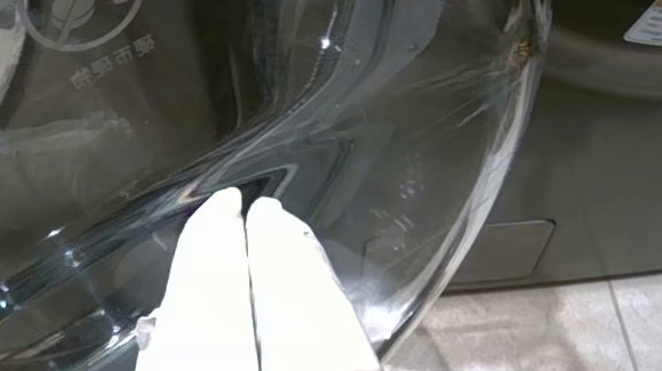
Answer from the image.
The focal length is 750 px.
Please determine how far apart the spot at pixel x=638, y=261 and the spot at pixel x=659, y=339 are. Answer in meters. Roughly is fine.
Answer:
I get 0.08 m.
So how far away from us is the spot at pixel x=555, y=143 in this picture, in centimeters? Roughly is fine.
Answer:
It's about 62 cm away.
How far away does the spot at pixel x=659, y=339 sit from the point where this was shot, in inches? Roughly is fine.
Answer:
Estimated at 32 in.
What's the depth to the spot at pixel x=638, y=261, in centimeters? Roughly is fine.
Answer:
About 81 cm.
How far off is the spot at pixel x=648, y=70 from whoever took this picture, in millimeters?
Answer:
Its depth is about 590 mm.
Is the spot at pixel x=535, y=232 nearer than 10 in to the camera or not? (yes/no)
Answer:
No.
